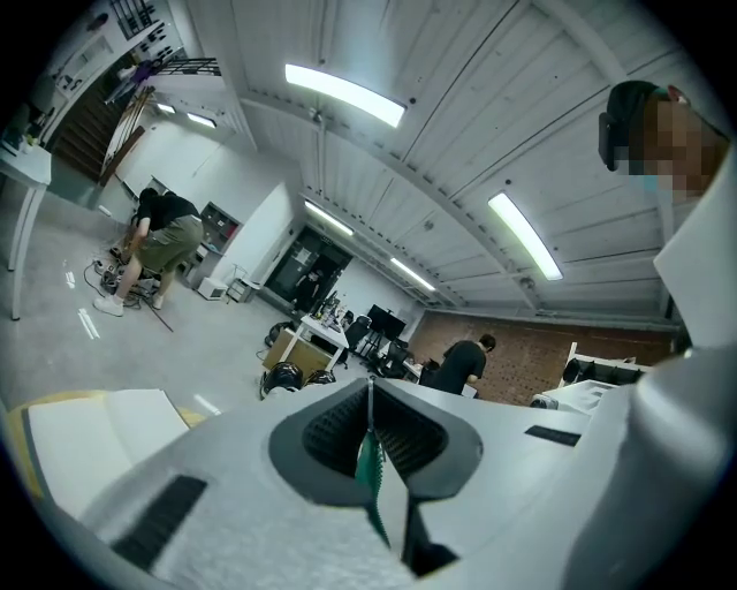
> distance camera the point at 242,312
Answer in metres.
2.843 metres
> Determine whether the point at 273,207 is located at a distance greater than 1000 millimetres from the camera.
yes
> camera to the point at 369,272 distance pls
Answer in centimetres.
496.9 centimetres
